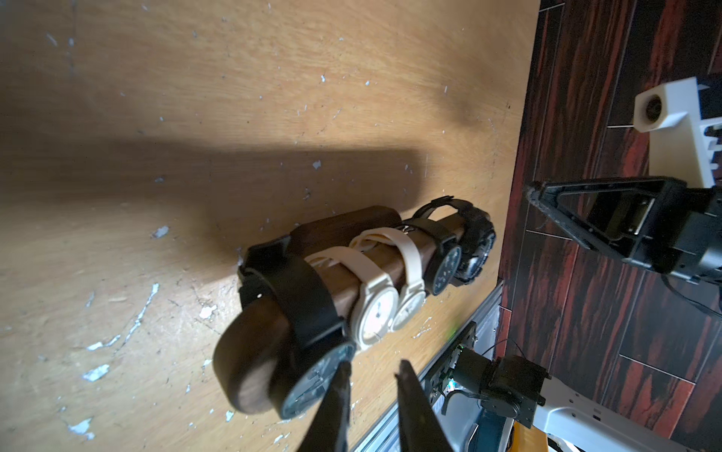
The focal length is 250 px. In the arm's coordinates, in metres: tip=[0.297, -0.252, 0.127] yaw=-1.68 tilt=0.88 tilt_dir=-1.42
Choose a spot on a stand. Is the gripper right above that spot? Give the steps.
Stand: pixel (250, 372)
Spot straight below the gripper: (338, 350)
Error right in the picture ≈ -0.031 m
Error up in the picture ≈ 0.004 m
Picture right, in the arm's axes = (cos(yaw), sin(yaw)) = (cos(-1.68), sin(-1.68)) = (-0.109, -0.994)
Picture up, in the arm's axes = (-sin(yaw), cos(yaw)) = (0.994, -0.109)
Move = error right × picture right + error up × picture up = -0.031 × (-0.109, -0.994) + 0.004 × (0.994, -0.109) = (0.007, 0.030) m
Goal = tip + move = (0.297, -0.252) + (0.007, 0.030) = (0.304, -0.222) m
Distance to move = √(0.007² + 0.030²) = 0.031 m
Lined up (within 0.02 m)? 0.031 ≥ 0.02, so no
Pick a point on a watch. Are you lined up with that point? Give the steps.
Watch: pixel (311, 301)
Spot straight below the gripper: (338, 350)
Error right in the picture ≈ -0.003 m
Error up in the picture ≈ 0.019 m
Picture right, in the arm's axes = (cos(yaw), sin(yaw)) = (cos(-1.68), sin(-1.68)) = (-0.109, -0.994)
Picture up, in the arm's axes = (-sin(yaw), cos(yaw)) = (0.994, -0.109)
Move = error right × picture right + error up × picture up = -0.003 × (-0.109, -0.994) + 0.019 × (0.994, -0.109) = (0.019, 0.001) m
Goal = tip + move = (0.297, -0.252) + (0.019, 0.001) = (0.316, -0.251) m
Distance to move = √(0.019² + 0.001²) = 0.019 m
Lined up (within 0.02 m)? 0.019 < 0.02, so yes
